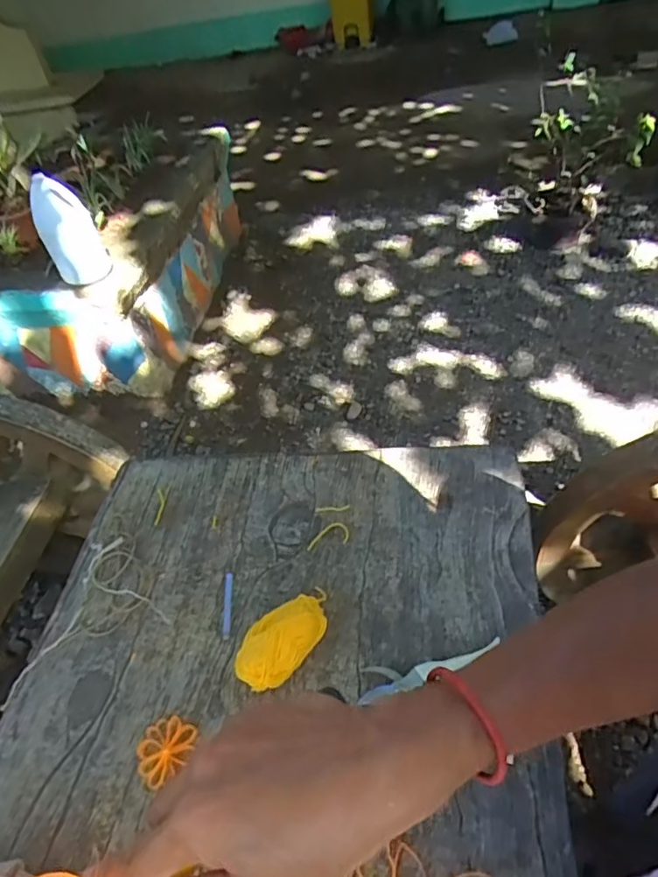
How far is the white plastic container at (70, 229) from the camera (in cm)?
159.5
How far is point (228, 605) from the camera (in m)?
0.702
